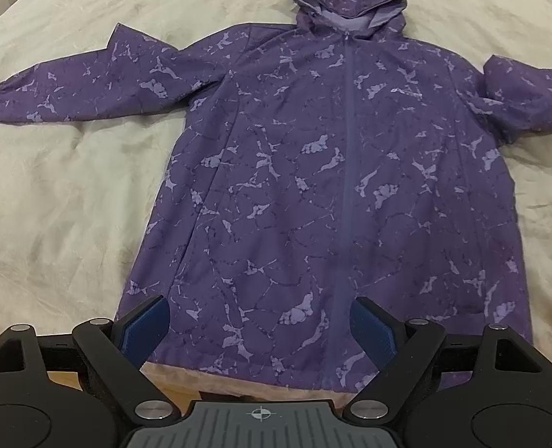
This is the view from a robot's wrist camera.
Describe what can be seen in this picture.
A purple patterned jacket is spread out on a cream-coloured cloth surface, with dark gripper parts showing along the bottom edge.
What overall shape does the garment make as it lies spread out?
It makes a rough T shape, with its sleeves stretched out to the sides.
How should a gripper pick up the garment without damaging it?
Pinch a fabric edge gently and lift slowly.
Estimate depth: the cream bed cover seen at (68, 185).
39.4 cm
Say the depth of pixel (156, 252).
35.1 cm
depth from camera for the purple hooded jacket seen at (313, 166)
40.9 cm
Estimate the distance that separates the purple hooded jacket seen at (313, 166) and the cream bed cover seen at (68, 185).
29.8 cm
